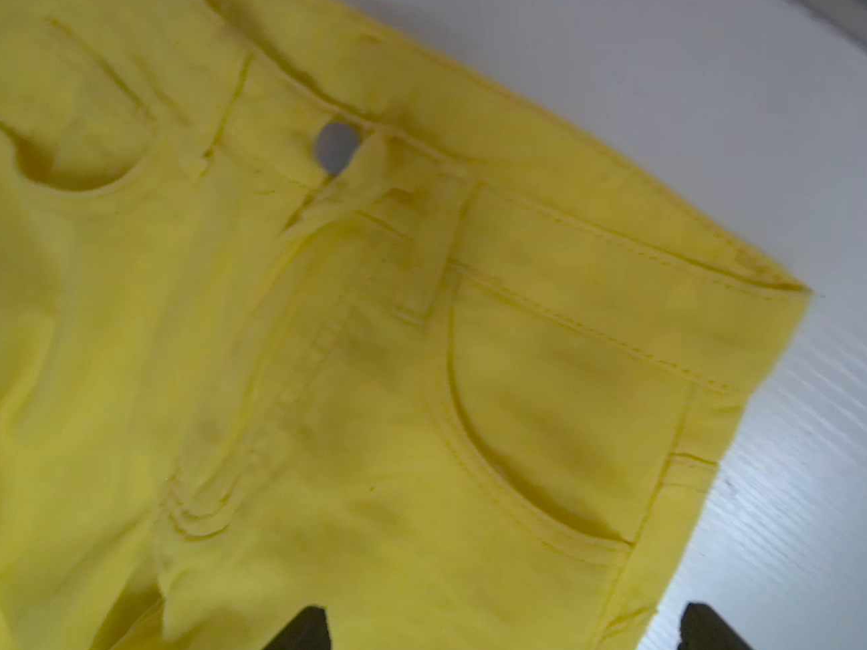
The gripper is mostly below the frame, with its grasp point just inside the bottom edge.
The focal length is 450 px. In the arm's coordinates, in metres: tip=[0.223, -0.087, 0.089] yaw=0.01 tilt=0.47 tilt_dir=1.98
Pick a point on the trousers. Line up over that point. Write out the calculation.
Trousers: at (241, 387)
Spot straight below the gripper: (533, 516)
Error right in the picture: about -0.102 m
Error up in the picture: about 0.045 m
Picture right, in the arm's axes = (cos(yaw), sin(yaw)) = (cos(0.01), sin(0.01)) = (1.000, 0.010)
Picture up, in the arm's axes = (-sin(yaw), cos(yaw)) = (-0.010, 1.000)
Move = error right * picture right + error up * picture up = -0.102 * (1.000, 0.010) + 0.045 * (-0.010, 1.000) = (-0.102, 0.044) m
New position = tip + move = (0.223, -0.087) + (-0.102, 0.044) = (0.121, -0.043) m
Distance to move = sqrt((-0.102)^2 + 0.044^2) = 0.111 m
Lined up already (within 0.02 m)? 0.111 >= 0.02, so no
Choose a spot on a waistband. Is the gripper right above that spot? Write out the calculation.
Waistband: at (255, 61)
Spot straight below the gripper: (533, 516)
Error right in the picture: about -0.095 m
Error up in the picture: about 0.152 m
Picture right, in the arm's axes = (cos(yaw), sin(yaw)) = (cos(0.01), sin(0.01)) = (1.000, 0.010)
Picture up, in the arm's axes = (-sin(yaw), cos(yaw)) = (-0.010, 1.000)
Move = error right * picture right + error up * picture up = -0.095 * (1.000, 0.010) + 0.152 * (-0.010, 1.000) = (-0.097, 0.151) m
New position = tip + move = (0.223, -0.087) + (-0.097, 0.151) = (0.126, 0.064) m
Distance to move = sqrt((-0.097)^2 + 0.151^2) = 0.179 m
Lined up (within 0.02 m)? 0.179 >= 0.02, so no
